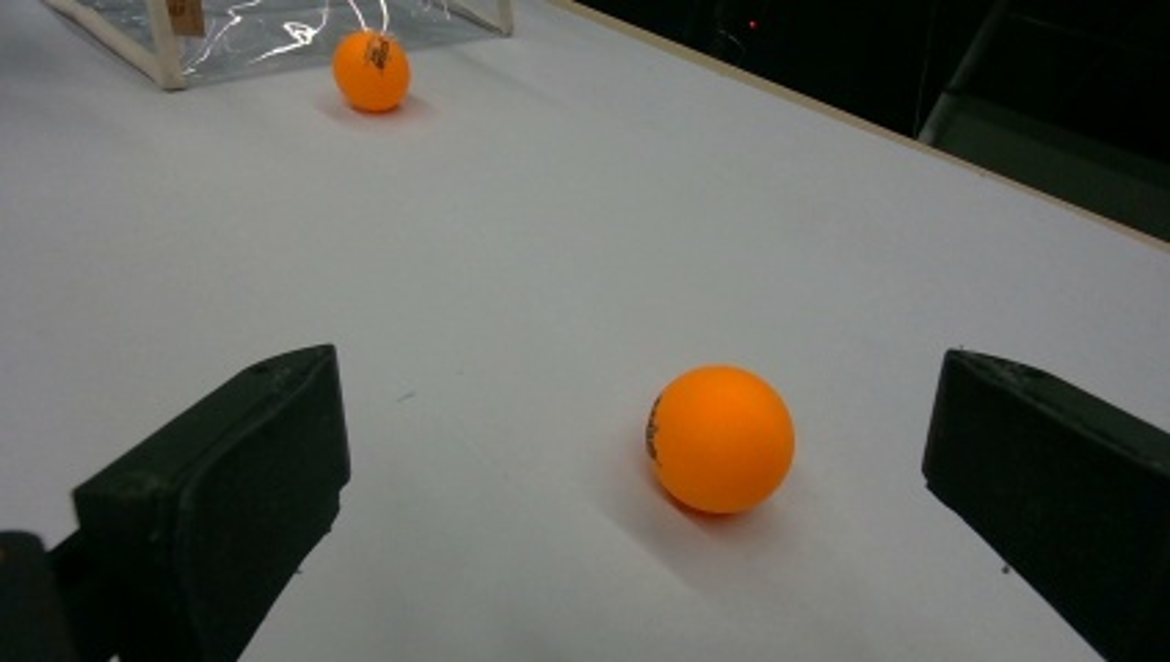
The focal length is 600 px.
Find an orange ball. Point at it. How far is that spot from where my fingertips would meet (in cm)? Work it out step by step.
Where the fingertips would meet: at (631, 365), depth: about 11.2 cm
Orange ball: at (371, 64), depth: about 30.8 cm
Ahead = object depth - fingertip depth = 30.8 - 11.2 = 19.6 cm
Right of the fingertips: about -11.9 cm
Down from the fingertips: about -14.4 cm
Distance = sqrt(ahead^2 + right^2 + down^2) = sqrt(19.6^2 + (-11.9)^2 + (-14.4)^2) = 27.1 cm
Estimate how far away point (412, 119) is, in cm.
33.3
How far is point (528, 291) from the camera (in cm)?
23.5
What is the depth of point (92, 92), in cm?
30.4
